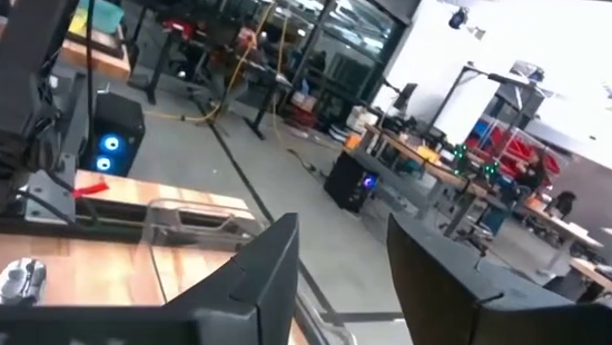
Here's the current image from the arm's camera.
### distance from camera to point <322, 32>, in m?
Estimated at 4.870 meters.

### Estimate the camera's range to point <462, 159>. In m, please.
3.360 meters.

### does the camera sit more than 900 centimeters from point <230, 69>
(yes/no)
no

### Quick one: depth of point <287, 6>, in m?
4.569 meters from the camera.

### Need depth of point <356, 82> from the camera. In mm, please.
Around 5406 millimeters.

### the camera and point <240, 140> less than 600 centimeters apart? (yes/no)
yes

